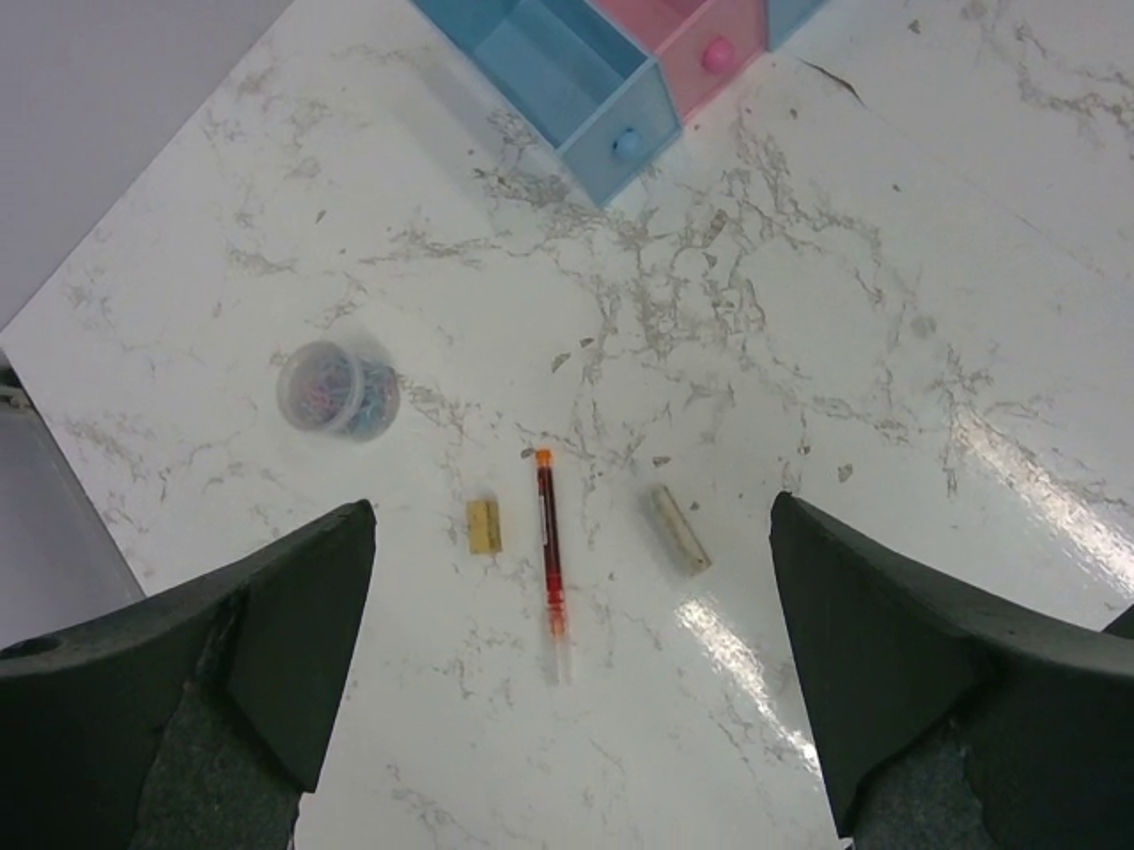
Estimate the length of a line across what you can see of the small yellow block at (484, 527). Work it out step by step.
Real span: about 3.2 cm
Endpoints: (484, 500), (484, 553)
Apparent span = 553 - 500 = 53 px
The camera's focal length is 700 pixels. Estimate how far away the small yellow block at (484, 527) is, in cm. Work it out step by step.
Distance = focal length * real span / apparent span = 700 * 3.2 / 53 = 42.3 cm
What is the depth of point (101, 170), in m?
0.56
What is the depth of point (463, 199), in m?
0.48
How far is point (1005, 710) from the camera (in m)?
0.07
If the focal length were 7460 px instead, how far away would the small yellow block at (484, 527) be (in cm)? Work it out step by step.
Distance = focal length * real span / apparent span = 7460 * 3.2 / 53 = 450.4 cm
